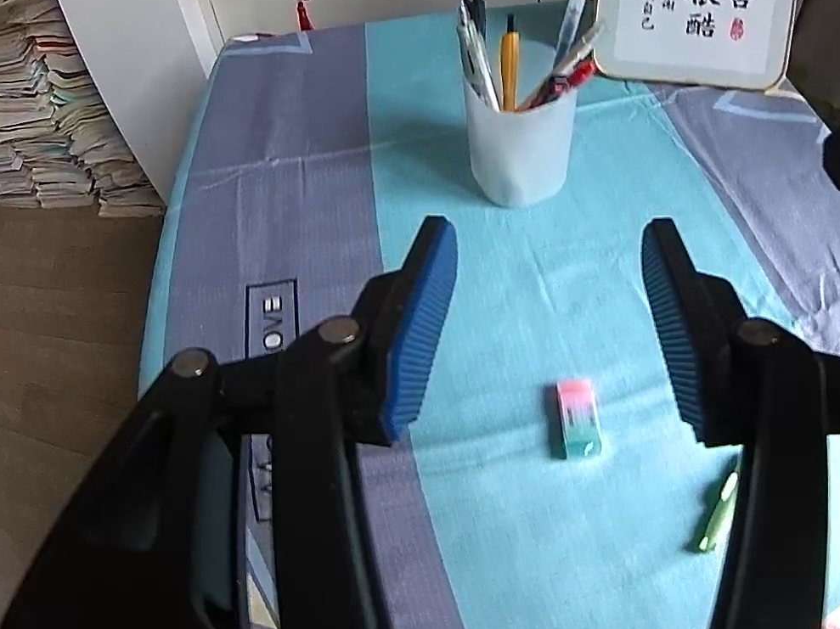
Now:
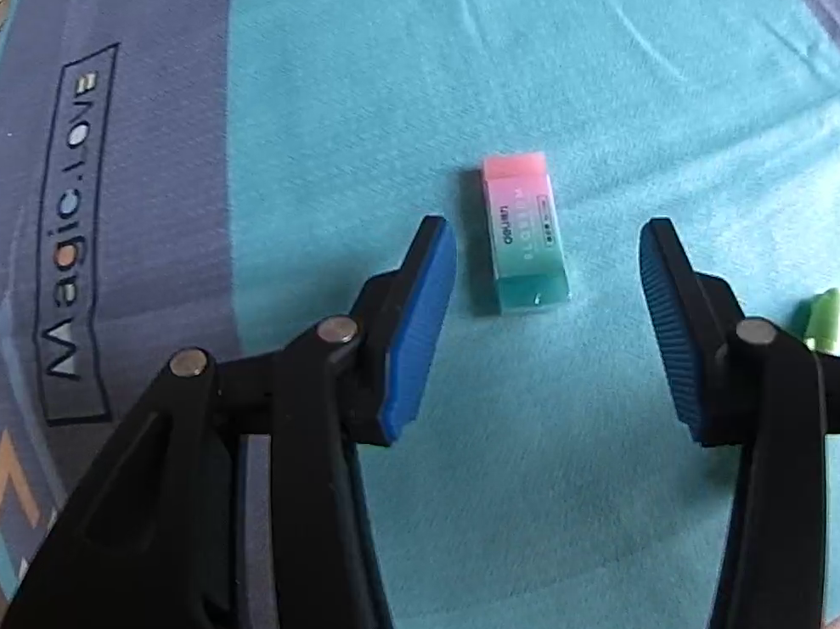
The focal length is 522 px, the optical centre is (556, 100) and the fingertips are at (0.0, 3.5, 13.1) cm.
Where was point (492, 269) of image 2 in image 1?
[563, 440]
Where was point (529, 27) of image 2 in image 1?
[582, 299]
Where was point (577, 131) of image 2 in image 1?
[608, 364]
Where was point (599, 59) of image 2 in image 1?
[622, 320]
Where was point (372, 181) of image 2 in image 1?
[493, 390]
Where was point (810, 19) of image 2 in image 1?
[763, 279]
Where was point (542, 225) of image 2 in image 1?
[589, 418]
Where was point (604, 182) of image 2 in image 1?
[622, 392]
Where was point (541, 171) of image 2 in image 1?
[589, 388]
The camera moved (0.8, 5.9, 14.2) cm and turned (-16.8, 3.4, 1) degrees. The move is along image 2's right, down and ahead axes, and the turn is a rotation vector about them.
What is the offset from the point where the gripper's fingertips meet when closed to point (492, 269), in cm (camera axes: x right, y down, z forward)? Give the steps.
In image 1: (563, 440)
Lens distortion: too large to triangulate
Estimated depth ≈ 14.8 cm
Right of the camera ≈ -1.9 cm
Down from the camera ≈ 5.0 cm
From the fingertips = (right, down, depth) - fingertips = (-1.9, 5.0, 14.8) - (0.0, 3.5, 13.1) = (-1.9, 1.5, 1.7) cm
Between the fingers? no
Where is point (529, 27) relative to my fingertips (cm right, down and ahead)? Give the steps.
In image 1: (582, 299)
Lens distortion: too large to triangulate
Estimated depth ≈ 20.0 cm
Right of the camera = (x - centre x) * depth / focal length = (529 - 556) * 20.0 / 522 = -1.0 cm
Down from the camera = (y - centre y) * depth / focal length = (27 - 100) * 20.0 / 522 = -2.8 cm
From the fingertips = (right, down, depth) - fingertips = (-1.0, -2.8, 20.0) - (0.0, 3.5, 13.1) = (-1.0, -6.3, 6.9) cm
Between the fingers? no
